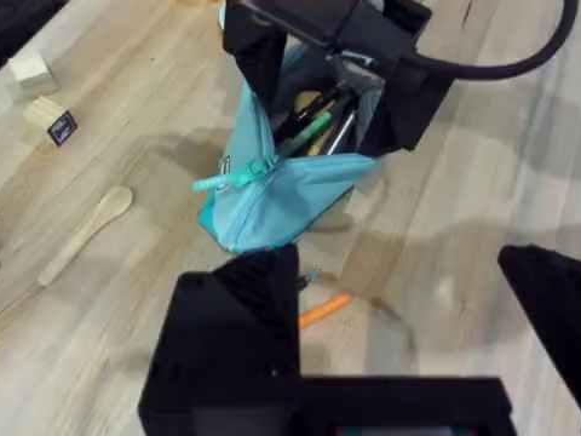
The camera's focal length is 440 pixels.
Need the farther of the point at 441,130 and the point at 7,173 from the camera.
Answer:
The point at 441,130.
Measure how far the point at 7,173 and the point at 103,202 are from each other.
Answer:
95 mm.
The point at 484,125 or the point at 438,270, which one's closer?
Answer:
The point at 438,270.
